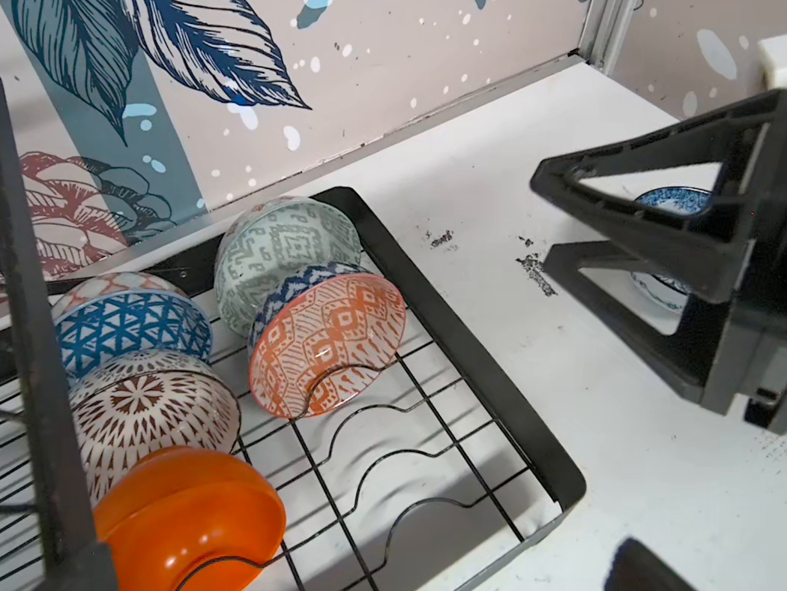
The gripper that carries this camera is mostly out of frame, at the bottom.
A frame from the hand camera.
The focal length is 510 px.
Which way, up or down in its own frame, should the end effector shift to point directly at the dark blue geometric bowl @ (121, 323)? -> Down
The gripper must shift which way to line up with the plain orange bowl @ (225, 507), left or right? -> Left
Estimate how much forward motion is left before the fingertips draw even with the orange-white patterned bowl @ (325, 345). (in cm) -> 23 centimeters
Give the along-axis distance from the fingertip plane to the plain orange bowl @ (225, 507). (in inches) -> 5 inches
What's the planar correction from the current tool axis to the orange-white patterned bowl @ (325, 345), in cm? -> Left by 2 centimeters, then down by 11 centimeters
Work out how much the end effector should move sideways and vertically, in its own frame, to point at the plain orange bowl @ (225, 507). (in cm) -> Left by 7 centimeters, then down by 15 centimeters
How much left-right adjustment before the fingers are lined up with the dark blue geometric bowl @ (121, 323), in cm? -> Left by 14 centimeters
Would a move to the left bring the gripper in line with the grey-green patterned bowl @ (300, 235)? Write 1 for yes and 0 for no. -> 1
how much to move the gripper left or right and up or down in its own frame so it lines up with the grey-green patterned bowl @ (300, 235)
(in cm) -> Left by 4 centimeters, then down by 7 centimeters
